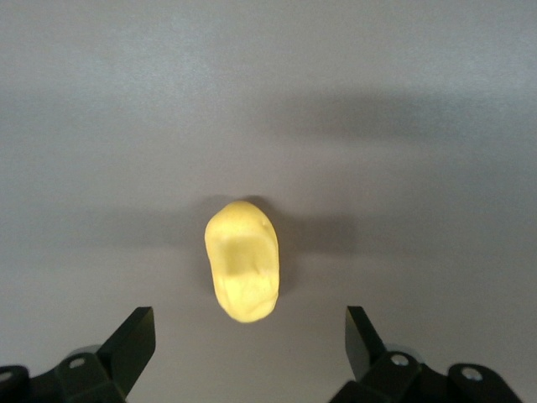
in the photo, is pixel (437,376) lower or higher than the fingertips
lower
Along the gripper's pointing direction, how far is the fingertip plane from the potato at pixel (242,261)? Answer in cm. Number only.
6.2
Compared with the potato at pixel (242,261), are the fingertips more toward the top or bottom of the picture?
bottom
